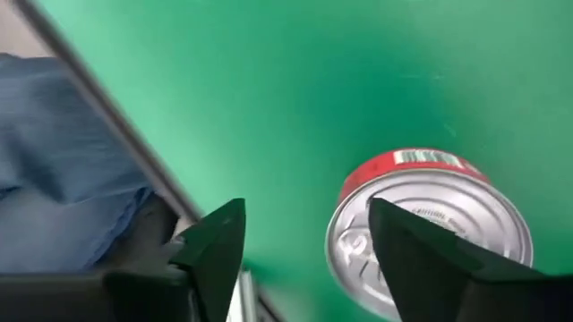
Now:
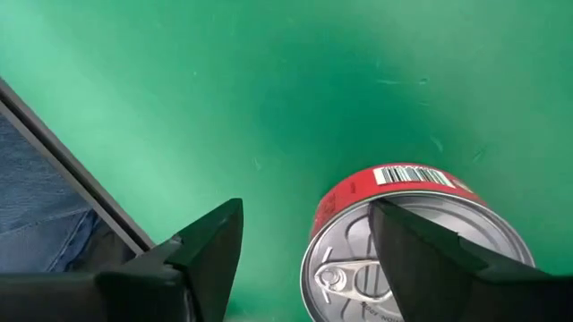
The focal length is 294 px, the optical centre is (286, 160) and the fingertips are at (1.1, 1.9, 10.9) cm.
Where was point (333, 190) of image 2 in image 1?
[358, 168]
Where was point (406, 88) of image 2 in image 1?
[424, 83]
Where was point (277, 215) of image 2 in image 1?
[310, 187]
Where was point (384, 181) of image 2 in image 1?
[402, 161]
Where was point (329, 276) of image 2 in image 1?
[350, 241]
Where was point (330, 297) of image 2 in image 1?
[351, 259]
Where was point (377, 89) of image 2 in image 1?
[398, 83]
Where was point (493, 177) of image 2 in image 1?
[501, 162]
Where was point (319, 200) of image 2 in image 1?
[346, 175]
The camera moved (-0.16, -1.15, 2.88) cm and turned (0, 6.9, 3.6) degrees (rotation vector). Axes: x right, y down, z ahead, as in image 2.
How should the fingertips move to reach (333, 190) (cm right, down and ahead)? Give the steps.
Same point in image 1: (358, 168)
Lens distortion: small
Corrected for the turn = (358, 168) rotated by (0, -6.9, -3.6) degrees = (322, 164)
Parallax in y = 164 − 190 = -26 px
Pixels from centre = 164 − 160 = 4 px
Depth = (focal length × move down − pixels from centre × move ahead) ÷ parallax = (294 × (-1.15) − 4 × 2.88) ÷ (-26) = (-338.1 − 11.52) ÷ (-26) = -349.62 ÷ (-26) = 13.4 cm
Right of the camera = (x − centre x) × depth ÷ focal length = (333 − 286) × 13.4 ÷ 294 = 2.1 cm
Down from the camera = (y − centre y) × depth ÷ focal length = (190 − 160) × 13.4 ÷ 294 = 1.4 cm
From the fingertips = (right, down, depth) − fingertips = (2.1, 1.4, 13.4) − (1.1, 1.9, 10.9) = (1.0, -0.5, 2.5) cm
Would closing now pinch that exact spot? no
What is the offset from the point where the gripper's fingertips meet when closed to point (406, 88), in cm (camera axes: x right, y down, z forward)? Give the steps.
Same point in image 1: (424, 83)
Lens distortion: small
Corrected for the turn = (424, 83) rotated by (0, -6.9, -3.6) degrees = (378, 79)
Parallax in x = 378 − 406 = -28 px
Pixels from centre = 378 − 286 = 92 px
Depth = (focal length × move right − pixels from centre × move ahead) ÷ parallax = (294 × (-0.16) − 92 × 2.88) ÷ (-28) = (-47.04 − 264.96) ÷ (-28) = -312 ÷ (-28) = 11.1 cm
Right of the camera = (x − centre x) × depth ÷ focal length = (406 − 286) × 11.1 ÷ 294 = 4.5 cm
Down from the camera = (y − centre y) × depth ÷ focal length = (88 − 160) × 11.1 ÷ 294 = -2.7 cm
From the fingertips = (right, down, depth) − fingertips = (4.5, -2.7, 11.1) − (1.1, 1.9, 10.9) = (3.4, -4.6, 0.2) cm
Would closing now pinch that exact spot? no
